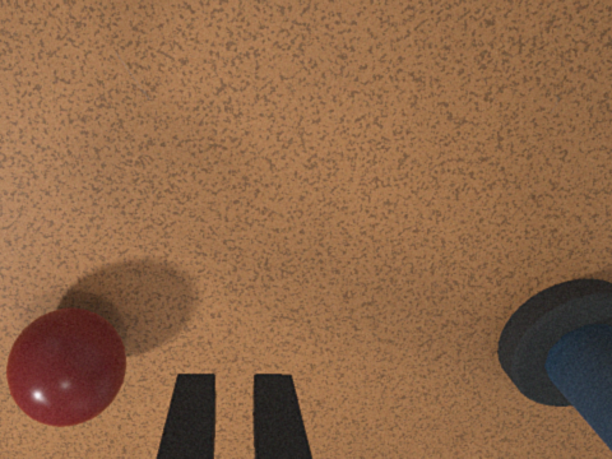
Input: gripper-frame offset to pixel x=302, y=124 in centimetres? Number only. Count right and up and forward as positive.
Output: +3.6, +2.0, +17.6
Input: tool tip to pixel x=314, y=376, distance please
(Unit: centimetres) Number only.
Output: 23.8
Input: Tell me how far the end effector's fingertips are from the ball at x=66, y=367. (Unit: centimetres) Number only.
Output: 16.7
